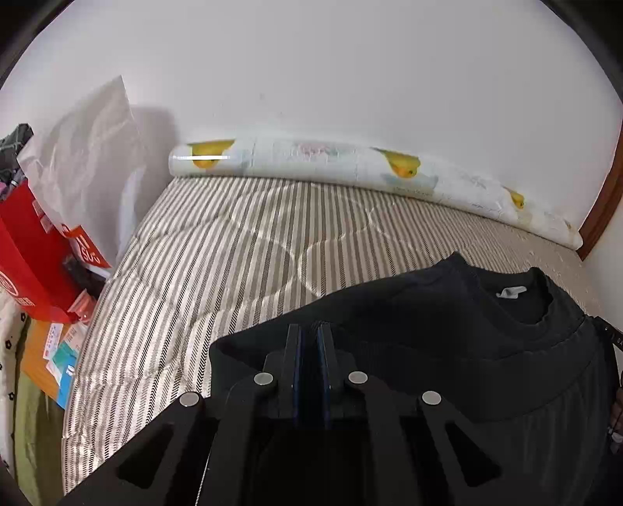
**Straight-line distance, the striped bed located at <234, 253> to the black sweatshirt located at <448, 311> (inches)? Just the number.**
7

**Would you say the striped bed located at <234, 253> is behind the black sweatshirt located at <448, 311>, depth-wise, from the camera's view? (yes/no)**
yes

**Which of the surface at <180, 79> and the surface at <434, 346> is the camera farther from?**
surface at <180, 79>

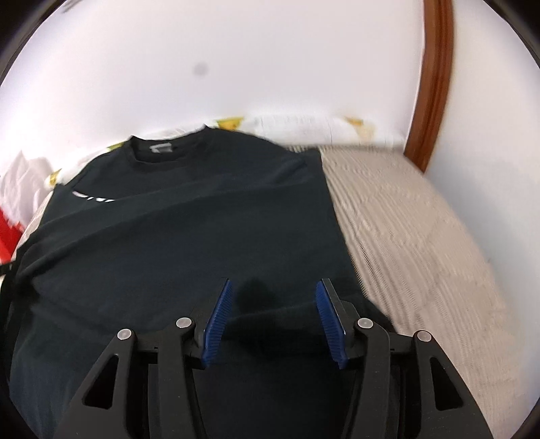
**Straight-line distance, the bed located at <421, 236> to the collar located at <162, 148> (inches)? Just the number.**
17

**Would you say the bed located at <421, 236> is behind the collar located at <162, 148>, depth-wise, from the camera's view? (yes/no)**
no

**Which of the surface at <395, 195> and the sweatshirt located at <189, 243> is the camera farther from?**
surface at <395, 195>

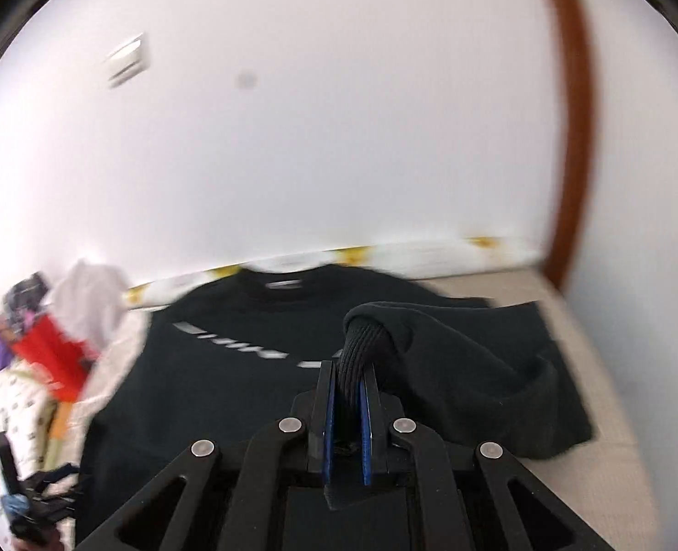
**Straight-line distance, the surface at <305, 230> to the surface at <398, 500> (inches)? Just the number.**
18

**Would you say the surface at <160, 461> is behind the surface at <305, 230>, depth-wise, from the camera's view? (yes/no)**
no

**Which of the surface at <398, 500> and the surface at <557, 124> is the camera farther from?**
surface at <557, 124>

